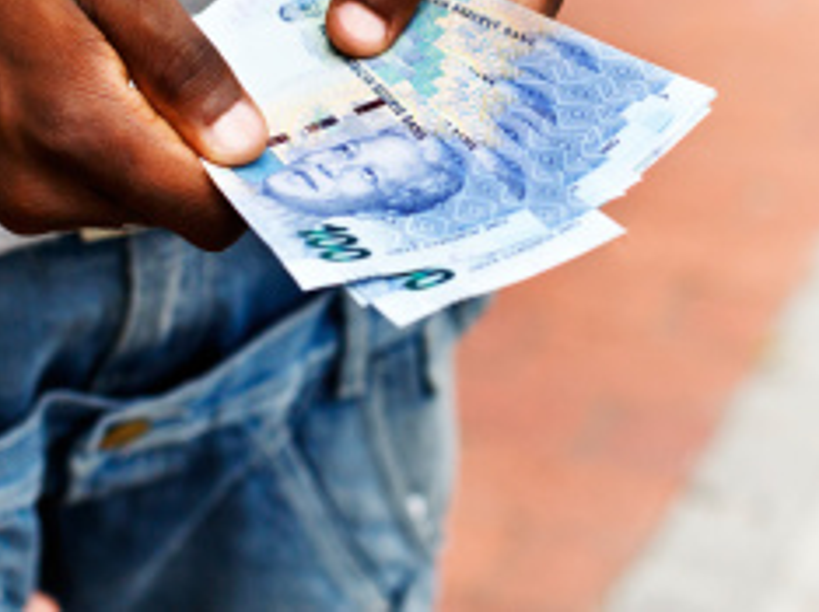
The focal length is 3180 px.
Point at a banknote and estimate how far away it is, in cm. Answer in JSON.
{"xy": [432, 134], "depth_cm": 102.6}
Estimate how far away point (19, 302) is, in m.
1.045
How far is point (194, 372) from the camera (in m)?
1.094
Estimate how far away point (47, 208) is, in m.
0.936
